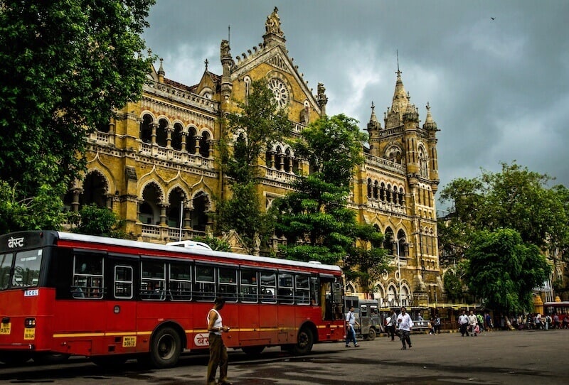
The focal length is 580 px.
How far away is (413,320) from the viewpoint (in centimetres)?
3997

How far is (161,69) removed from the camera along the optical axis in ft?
124

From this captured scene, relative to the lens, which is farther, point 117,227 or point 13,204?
point 117,227

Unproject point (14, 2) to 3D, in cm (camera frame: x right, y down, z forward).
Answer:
(-827, -583, 1772)

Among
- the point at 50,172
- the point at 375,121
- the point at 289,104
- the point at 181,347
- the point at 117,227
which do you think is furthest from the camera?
the point at 375,121

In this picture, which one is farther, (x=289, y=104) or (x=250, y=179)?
(x=289, y=104)

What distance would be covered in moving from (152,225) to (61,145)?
12.7 m

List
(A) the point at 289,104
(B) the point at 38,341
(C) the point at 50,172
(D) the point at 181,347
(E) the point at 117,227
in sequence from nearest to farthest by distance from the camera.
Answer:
(B) the point at 38,341 < (D) the point at 181,347 < (C) the point at 50,172 < (E) the point at 117,227 < (A) the point at 289,104

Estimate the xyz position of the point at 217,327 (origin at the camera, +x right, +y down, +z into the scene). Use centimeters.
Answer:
(-124, 253, 1080)

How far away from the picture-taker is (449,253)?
204 ft

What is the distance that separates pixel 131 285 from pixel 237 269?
3.51 metres

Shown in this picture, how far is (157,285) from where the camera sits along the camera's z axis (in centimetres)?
1443

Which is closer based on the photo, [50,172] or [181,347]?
[181,347]

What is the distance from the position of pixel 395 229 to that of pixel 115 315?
39.0 meters

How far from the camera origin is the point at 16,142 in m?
17.2

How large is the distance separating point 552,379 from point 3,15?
17.7 m

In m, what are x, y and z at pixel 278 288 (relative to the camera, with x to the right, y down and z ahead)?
(-0.19, 2.97, 17.98)

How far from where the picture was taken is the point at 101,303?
1309 centimetres

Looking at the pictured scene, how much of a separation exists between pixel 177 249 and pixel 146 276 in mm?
1121

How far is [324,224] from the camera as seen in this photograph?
31.3m

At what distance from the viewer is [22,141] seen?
17.6m

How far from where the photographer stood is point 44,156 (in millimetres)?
18375

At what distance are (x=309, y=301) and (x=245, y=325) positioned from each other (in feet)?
10.6
